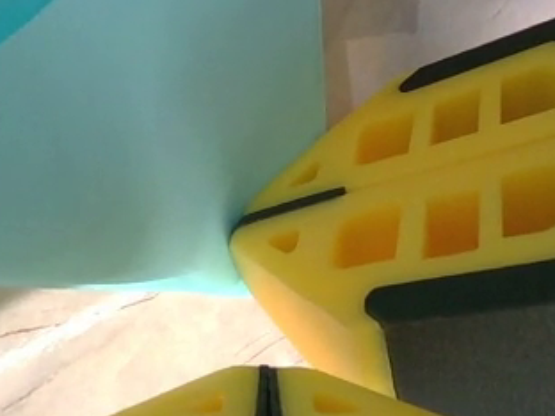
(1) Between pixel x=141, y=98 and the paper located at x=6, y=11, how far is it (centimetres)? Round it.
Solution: The distance is about 2 cm.
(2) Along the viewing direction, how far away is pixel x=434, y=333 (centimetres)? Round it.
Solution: Around 8 cm.
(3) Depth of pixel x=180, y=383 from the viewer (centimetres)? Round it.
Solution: 13 cm from the camera.
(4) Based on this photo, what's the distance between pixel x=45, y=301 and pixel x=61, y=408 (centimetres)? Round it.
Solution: Looks like 2 cm.
